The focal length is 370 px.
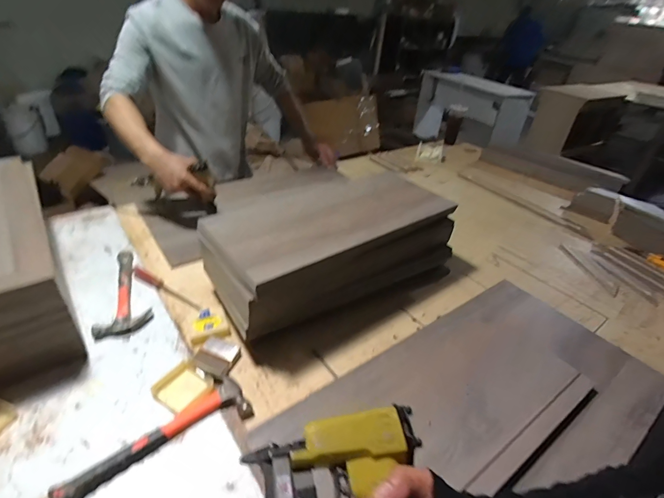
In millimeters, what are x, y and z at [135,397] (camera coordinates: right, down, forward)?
(-320, 241, 596)

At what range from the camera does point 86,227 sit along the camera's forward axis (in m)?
0.95

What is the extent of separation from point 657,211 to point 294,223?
3.775 ft

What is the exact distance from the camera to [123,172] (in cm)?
202.1

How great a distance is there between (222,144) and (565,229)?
3.724ft

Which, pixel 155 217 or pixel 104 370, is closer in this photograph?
pixel 104 370

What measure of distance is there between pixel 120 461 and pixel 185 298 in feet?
1.12

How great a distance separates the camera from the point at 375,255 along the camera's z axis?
772 millimetres

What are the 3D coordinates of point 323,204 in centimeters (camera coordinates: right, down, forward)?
(-2.0, -9.9, 81.3)

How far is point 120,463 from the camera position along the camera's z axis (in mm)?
499

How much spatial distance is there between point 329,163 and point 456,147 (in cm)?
69.4

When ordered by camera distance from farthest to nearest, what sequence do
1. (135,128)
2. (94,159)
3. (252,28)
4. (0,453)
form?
(94,159)
(252,28)
(135,128)
(0,453)

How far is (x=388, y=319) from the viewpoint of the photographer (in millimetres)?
789

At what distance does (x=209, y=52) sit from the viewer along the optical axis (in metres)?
1.03

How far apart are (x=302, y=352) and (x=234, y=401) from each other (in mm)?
158

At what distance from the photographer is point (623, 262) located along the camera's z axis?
1.06 meters

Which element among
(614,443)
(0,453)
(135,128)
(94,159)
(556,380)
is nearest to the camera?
(0,453)

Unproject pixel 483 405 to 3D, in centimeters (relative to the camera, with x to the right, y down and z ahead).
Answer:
(25.3, 26.1, 61.2)

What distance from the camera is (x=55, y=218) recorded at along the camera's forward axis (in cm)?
96.8

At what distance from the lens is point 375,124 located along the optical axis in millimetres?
2680

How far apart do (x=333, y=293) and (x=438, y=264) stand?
12.76 inches

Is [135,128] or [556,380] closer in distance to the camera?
[556,380]

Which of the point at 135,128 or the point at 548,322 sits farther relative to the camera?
the point at 135,128
